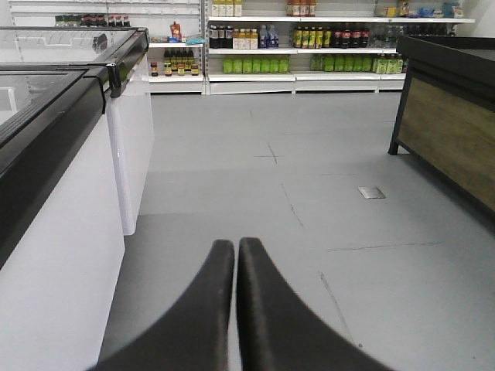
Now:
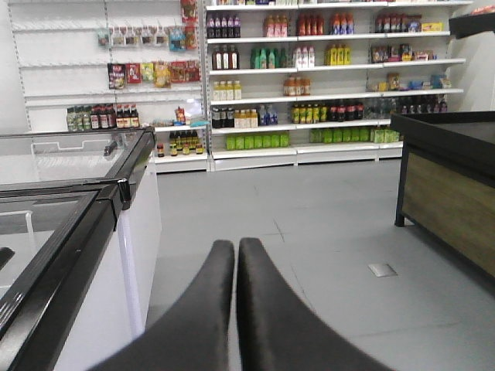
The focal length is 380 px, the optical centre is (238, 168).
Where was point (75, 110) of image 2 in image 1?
[64, 19]
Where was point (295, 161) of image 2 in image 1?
[294, 89]
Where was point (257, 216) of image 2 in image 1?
[252, 138]
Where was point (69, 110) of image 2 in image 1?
[57, 18]
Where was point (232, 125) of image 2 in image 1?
[230, 46]
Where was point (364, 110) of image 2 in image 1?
[370, 37]
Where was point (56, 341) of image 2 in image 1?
[38, 189]
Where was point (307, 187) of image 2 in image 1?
[303, 114]
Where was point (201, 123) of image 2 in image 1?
[198, 41]
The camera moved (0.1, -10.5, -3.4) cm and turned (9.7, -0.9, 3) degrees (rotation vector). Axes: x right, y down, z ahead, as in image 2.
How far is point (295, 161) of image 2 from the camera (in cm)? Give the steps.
Match in image 1: (294, 89)
Lens distortion: small
Corrected for the turn = (294, 89) rotated by (-9.7, 0.9, -3) degrees = (296, 151)
Parallax in y = 151 - 161 = -10 px
Pixels from centre = 151 - 168 = -17 px
Depth = (focal length * move down - pixels from centre * move ahead) / parallax = (380 * (-10.5) - (-17) * (-3.4)) / (-10) = (-3990 - 57.8) / (-10) = -4047.8 / (-10) = 404.8 cm
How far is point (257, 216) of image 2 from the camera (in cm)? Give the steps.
Match in image 1: (252, 138)
Lens distortion: small
Corrected for the turn = (252, 138) rotated by (-9.7, 0.9, -3) degrees = (258, 202)
Parallax in y = 202 - 216 = -14 px
Pixels from centre = 202 - 168 = 34 px
Depth = (focal length * move down - pixels from centre * move ahead) / parallax = (380 * (-10.5) - 34 * (-3.4)) / (-14) = (-3990 - (-115.6)) / (-14) = -3874.4 / (-14) = 276.7 cm
